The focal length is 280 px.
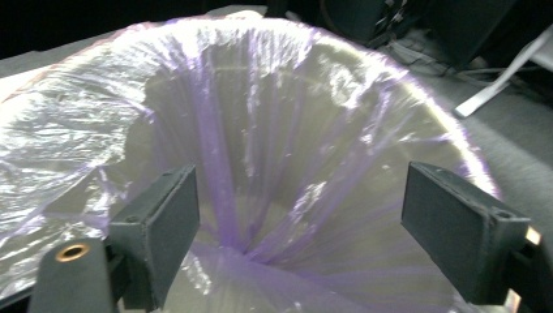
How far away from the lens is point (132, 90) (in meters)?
0.13

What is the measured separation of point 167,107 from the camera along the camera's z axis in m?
0.15

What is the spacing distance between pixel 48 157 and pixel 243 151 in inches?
4.29

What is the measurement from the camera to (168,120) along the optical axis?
0.15m

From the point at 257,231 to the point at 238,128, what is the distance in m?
0.09

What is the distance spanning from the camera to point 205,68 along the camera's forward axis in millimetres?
162

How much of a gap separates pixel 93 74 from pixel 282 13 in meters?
1.65

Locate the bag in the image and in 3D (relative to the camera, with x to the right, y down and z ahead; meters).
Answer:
[261,131], at (-0.010, -0.017, 0.189)

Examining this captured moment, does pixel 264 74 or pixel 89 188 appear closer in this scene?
pixel 89 188

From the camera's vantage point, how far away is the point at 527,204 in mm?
1186

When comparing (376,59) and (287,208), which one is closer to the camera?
(376,59)

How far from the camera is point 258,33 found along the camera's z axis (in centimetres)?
16.7

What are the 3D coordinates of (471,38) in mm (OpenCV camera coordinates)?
(974, -588, 1402)

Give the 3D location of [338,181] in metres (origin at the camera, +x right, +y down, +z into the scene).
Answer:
(0.043, 0.017, 0.194)

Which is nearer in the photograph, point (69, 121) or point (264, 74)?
point (69, 121)

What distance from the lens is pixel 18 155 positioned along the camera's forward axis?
0.10 m

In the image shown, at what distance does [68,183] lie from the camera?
10.7 cm

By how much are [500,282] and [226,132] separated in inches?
6.08
